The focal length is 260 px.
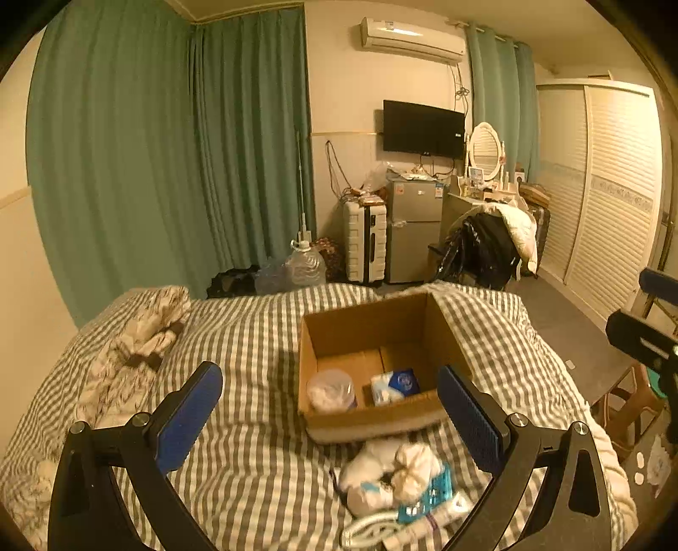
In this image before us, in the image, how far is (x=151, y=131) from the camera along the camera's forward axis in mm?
1043

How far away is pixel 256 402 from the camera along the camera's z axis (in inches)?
14.47

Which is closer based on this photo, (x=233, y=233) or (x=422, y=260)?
(x=422, y=260)

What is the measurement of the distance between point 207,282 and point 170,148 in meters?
1.114

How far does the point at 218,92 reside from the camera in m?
1.534

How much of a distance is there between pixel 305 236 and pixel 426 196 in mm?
1053

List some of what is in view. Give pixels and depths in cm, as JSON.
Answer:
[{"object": "teal packet", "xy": [426, 498], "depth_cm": 23.9}, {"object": "checked bed", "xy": [241, 339], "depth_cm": 45.2}]

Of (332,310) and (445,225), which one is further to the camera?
(445,225)

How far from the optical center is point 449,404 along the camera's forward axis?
3.76 inches

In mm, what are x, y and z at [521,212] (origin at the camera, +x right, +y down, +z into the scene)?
(1015, -408, 1052)

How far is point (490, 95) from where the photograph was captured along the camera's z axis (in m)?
1.508

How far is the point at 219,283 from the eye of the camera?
2.046 m

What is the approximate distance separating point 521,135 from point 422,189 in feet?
4.638

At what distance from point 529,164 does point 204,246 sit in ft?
10.457

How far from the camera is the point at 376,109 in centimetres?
169.1

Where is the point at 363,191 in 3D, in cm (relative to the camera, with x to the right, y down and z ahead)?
(25.8, -72.7, 182.6)

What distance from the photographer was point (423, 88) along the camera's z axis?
5.174ft

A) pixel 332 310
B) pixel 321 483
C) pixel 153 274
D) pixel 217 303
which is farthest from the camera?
pixel 153 274
